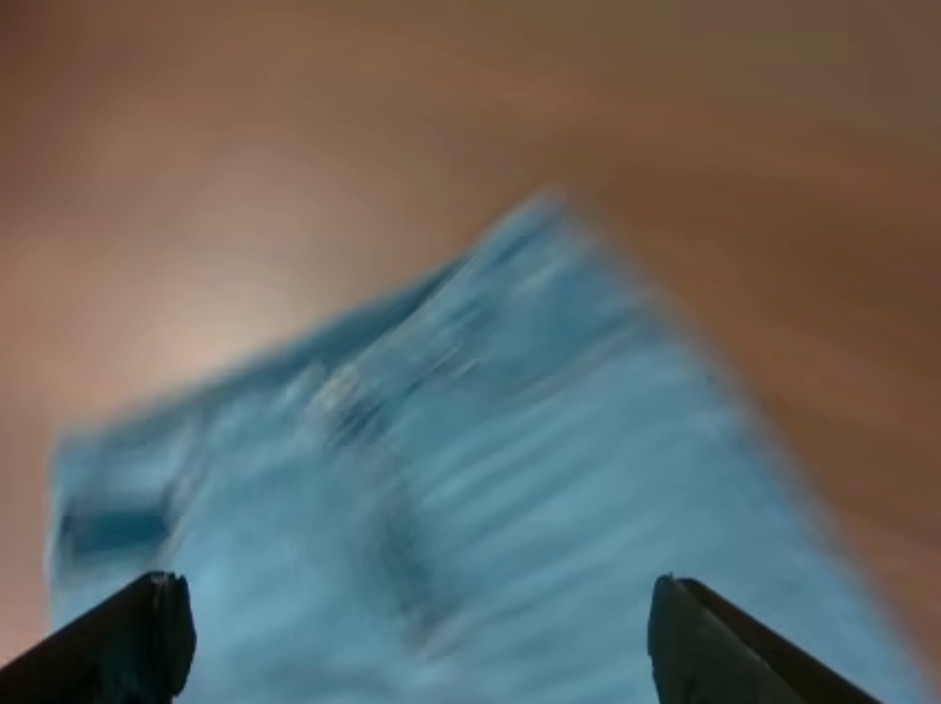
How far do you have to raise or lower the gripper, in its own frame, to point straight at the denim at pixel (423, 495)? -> Go 17.9 centimetres down.
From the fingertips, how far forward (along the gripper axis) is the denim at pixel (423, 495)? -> 27.0 centimetres from the fingertips.
